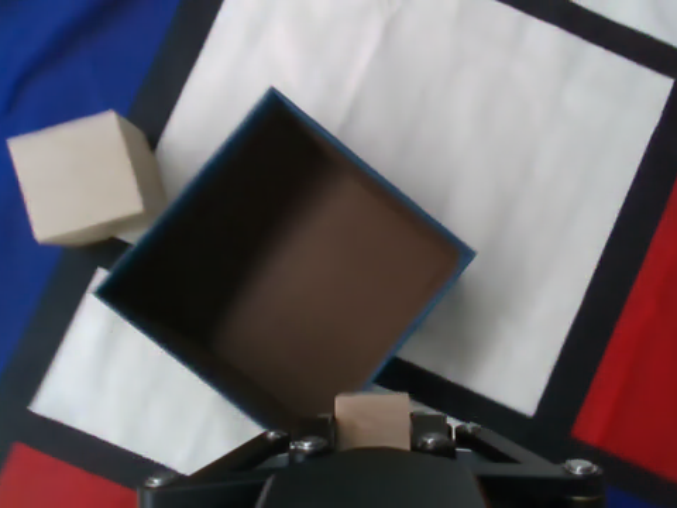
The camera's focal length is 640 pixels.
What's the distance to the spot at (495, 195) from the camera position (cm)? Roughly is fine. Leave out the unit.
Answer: 42
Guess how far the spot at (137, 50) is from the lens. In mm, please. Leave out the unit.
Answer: 421
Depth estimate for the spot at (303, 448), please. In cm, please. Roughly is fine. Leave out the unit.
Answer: 13
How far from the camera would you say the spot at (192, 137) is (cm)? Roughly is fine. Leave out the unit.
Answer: 42
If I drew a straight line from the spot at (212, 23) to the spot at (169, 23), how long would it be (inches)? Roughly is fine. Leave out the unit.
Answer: 1
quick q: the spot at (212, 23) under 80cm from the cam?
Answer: Yes.
